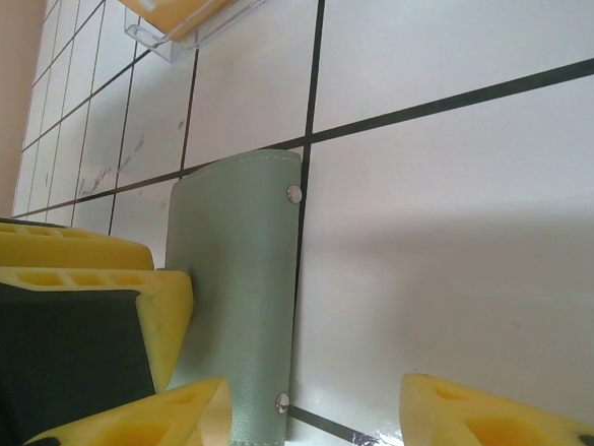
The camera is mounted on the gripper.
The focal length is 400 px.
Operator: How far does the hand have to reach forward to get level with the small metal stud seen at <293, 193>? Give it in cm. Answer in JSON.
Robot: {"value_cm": 7.4}
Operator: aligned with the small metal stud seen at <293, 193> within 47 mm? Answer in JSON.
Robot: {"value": true}
